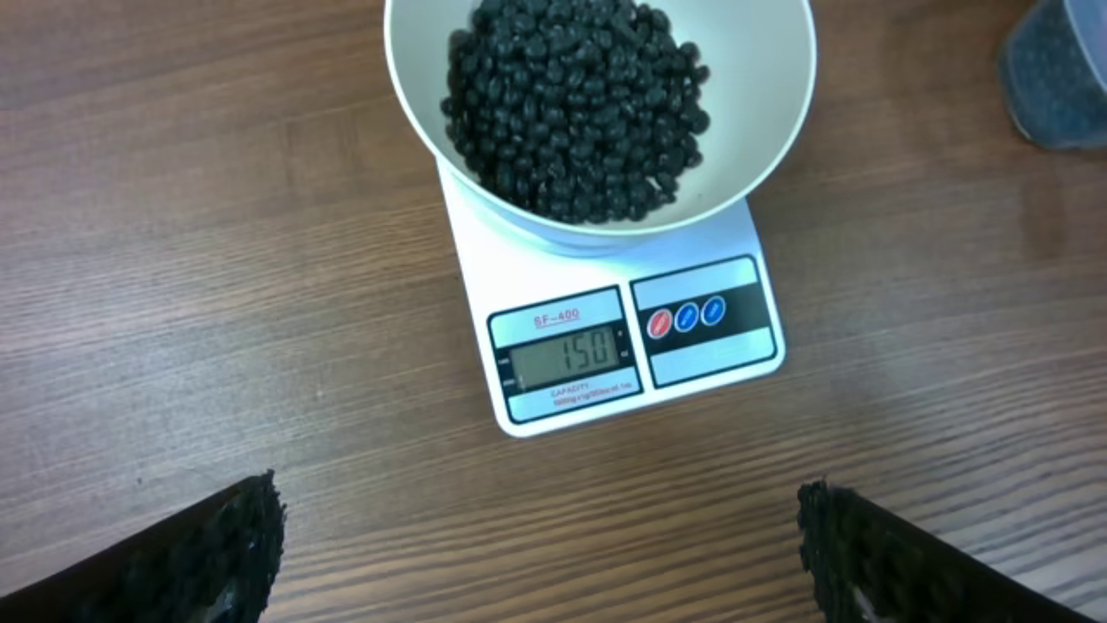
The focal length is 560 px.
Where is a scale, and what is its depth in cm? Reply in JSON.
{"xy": [635, 327], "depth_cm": 28.0}
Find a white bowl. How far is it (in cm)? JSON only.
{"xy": [751, 33], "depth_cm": 25.3}
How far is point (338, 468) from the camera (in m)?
0.28
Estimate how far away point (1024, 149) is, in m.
0.34
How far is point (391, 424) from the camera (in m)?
0.28
